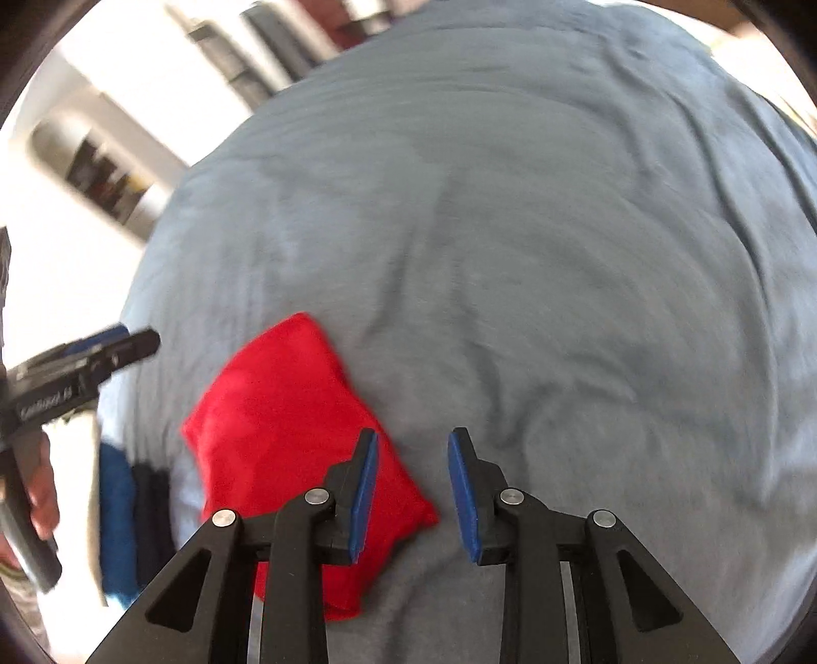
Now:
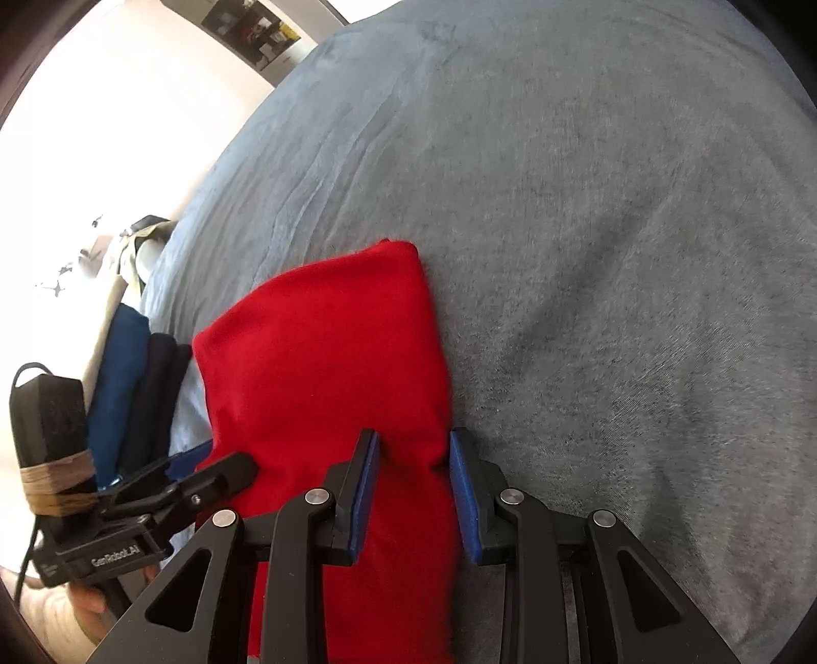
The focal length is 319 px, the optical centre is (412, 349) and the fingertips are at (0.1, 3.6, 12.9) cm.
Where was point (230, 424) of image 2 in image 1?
[218, 472]
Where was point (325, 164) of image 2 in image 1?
[232, 292]
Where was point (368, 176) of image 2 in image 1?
[266, 289]
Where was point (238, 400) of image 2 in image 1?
[223, 451]
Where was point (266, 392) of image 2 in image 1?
[245, 437]
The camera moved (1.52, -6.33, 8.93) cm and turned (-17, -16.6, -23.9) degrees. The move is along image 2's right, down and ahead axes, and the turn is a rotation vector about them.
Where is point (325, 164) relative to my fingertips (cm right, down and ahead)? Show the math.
In image 1: (232, 292)
Lens distortion: too large to triangulate
Depth ~ 18.9 cm
Right of the camera ~ -6.1 cm
Down from the camera ~ -12.9 cm
From the fingertips = (right, down, depth) - fingertips = (-6.1, -12.9, 18.9) - (0.1, 3.6, 12.9) = (-6.2, -16.5, 6.0) cm
Is that point where the fingertips would close? no
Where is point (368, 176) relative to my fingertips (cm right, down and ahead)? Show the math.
In image 1: (266, 289)
Lens distortion: too large to triangulate
Depth ~ 15.4 cm
Right of the camera ~ -2.4 cm
Down from the camera ~ -9.5 cm
From the fingertips = (right, down, depth) - fingertips = (-2.4, -9.5, 15.4) - (0.1, 3.6, 12.9) = (-2.5, -13.1, 2.5) cm
Is that point where the fingertips would close? no
